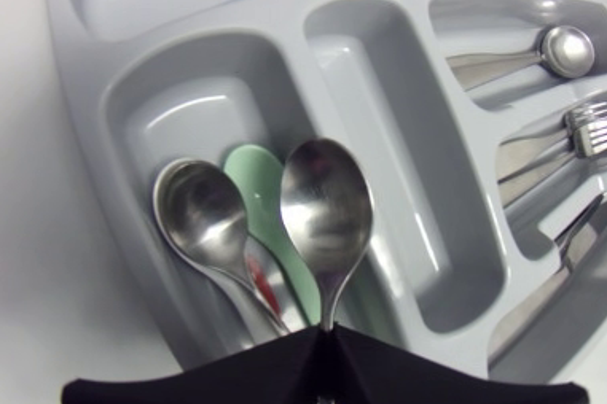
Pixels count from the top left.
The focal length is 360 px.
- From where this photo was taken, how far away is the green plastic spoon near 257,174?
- 12.4 centimetres.
